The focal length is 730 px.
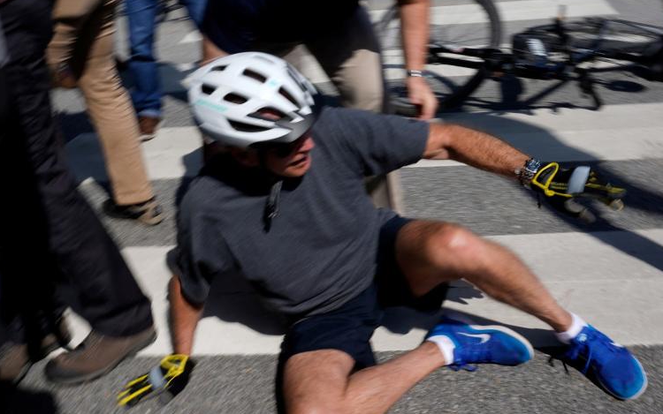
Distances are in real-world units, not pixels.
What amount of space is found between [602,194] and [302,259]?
103cm

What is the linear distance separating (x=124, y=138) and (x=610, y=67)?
3055mm

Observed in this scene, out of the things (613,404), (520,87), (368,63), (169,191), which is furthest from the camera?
(520,87)

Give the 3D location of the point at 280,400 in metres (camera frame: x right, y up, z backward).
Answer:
(-0.18, -0.70, -2.65)

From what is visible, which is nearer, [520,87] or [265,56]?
[265,56]

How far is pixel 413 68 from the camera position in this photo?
3.10 m

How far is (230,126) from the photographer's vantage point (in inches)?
95.9

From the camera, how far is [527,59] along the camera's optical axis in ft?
15.5

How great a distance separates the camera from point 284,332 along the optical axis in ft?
9.88

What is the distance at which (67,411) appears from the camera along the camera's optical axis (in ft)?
8.89

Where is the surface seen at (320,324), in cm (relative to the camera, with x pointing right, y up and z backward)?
(-4, -43, -266)

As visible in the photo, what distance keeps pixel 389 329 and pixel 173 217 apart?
1577mm

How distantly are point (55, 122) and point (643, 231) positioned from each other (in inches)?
103

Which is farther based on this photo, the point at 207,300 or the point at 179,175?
the point at 179,175

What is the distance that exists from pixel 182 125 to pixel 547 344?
322 cm

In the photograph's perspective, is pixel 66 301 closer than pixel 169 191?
Yes

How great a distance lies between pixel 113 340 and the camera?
286cm

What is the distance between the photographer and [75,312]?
10.7ft

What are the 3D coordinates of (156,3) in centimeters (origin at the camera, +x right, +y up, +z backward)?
(-114, 133, -478)

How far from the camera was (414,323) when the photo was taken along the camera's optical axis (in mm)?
2968

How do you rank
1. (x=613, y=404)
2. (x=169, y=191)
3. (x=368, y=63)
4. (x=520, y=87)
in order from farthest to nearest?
(x=520, y=87) → (x=169, y=191) → (x=368, y=63) → (x=613, y=404)

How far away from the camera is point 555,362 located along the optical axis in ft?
8.72

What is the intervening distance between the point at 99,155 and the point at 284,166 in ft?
8.86
